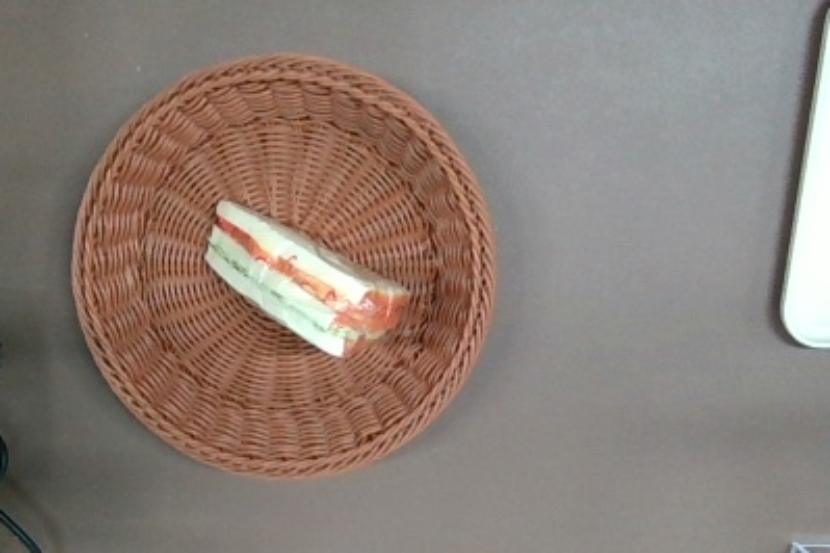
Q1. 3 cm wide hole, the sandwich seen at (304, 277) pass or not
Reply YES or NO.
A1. NO

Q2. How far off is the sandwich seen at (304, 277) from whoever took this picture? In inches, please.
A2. 20.9 in

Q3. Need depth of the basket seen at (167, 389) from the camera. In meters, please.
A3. 0.600 m

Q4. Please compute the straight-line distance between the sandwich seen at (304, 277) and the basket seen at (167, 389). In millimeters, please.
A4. 146 mm

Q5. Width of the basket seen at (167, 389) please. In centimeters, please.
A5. 29.4 cm

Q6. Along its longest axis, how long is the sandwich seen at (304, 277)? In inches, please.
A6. 5.8 in

